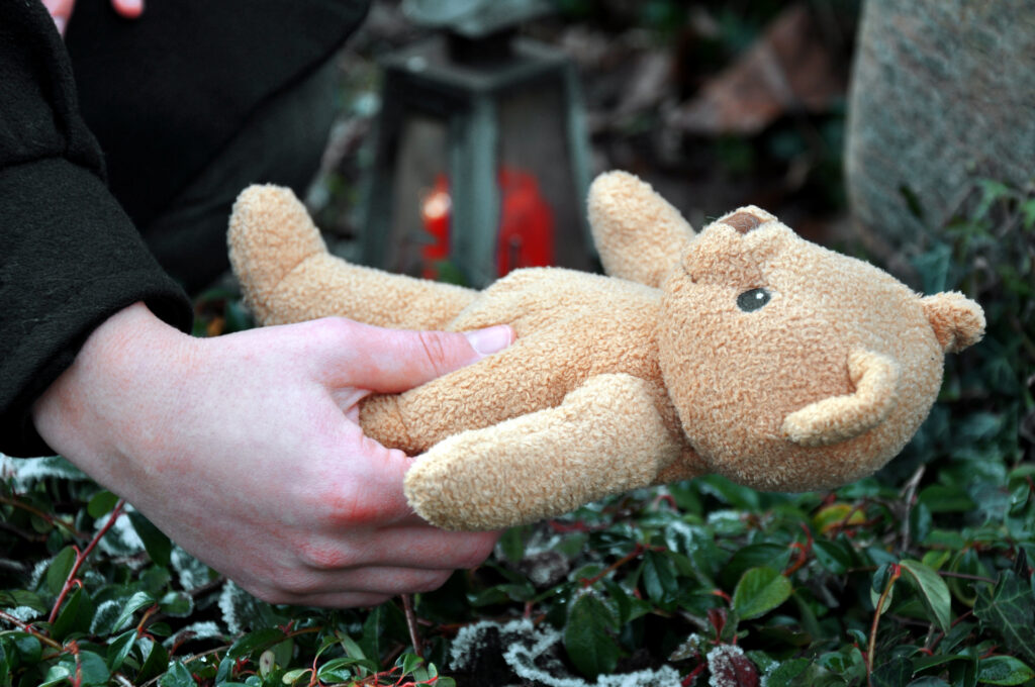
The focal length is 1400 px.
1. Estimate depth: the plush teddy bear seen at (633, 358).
0.481 meters
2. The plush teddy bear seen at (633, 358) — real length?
0.240 meters
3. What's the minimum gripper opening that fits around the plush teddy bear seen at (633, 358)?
0.101 meters
